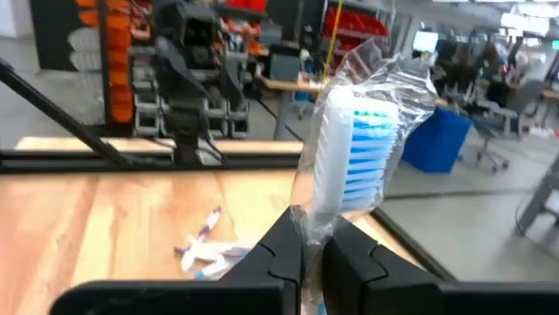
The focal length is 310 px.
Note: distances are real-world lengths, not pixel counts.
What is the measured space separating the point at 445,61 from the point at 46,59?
572.9cm

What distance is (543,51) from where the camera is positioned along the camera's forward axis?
4.691m

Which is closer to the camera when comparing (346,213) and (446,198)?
(346,213)

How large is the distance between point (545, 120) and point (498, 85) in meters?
1.066

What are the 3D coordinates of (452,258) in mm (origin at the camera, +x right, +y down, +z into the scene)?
(1144, 669, 2005)

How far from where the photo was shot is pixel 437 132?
10.372 feet

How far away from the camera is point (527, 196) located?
3164mm

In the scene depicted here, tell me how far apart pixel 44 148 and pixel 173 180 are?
300 millimetres

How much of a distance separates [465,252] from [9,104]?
12.940 ft

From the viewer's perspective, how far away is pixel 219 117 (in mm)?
2401

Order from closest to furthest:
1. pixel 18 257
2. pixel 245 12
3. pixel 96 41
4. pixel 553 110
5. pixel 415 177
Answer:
pixel 18 257
pixel 245 12
pixel 96 41
pixel 415 177
pixel 553 110

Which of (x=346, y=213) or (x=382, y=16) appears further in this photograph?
(x=382, y=16)

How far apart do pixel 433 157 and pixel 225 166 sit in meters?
3.109

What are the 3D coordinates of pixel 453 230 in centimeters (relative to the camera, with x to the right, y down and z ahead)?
(133.8, 55.9, 234.0)

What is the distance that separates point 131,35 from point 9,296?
2283 millimetres

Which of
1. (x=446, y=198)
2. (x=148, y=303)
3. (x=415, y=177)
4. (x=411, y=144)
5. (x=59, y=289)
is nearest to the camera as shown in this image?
(x=148, y=303)

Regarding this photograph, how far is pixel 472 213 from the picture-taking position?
8.600 ft

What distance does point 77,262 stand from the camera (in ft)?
1.370

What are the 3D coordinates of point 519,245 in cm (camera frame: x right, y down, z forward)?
(181.6, 66.4, 229.0)

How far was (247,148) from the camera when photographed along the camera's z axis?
0.848 m

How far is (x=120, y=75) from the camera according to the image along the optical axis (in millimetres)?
2362

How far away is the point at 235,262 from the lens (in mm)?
459
